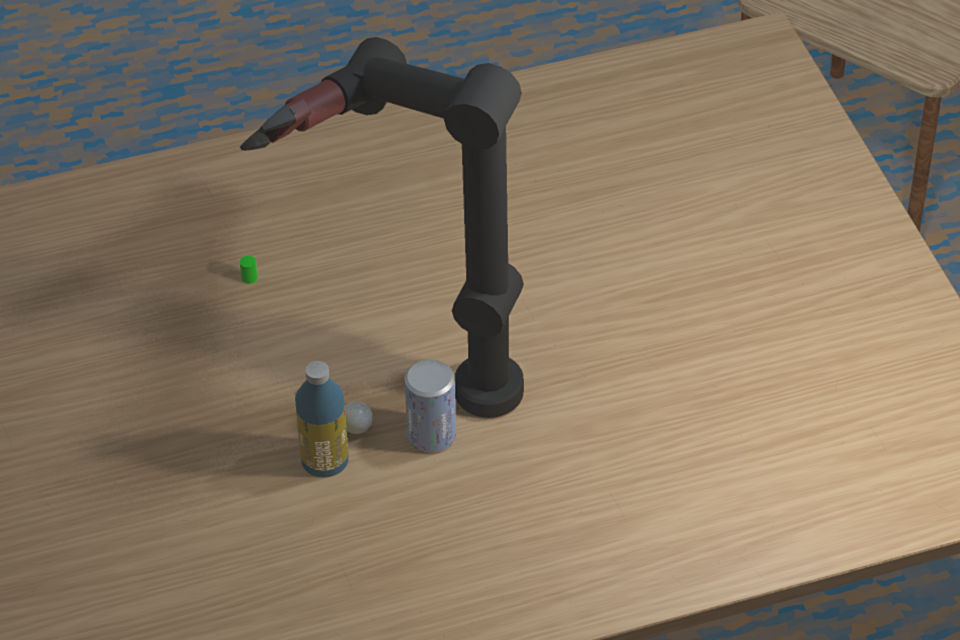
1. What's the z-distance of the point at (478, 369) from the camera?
3.46 metres
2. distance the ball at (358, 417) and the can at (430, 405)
0.12 metres
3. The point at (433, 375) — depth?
3.39 metres
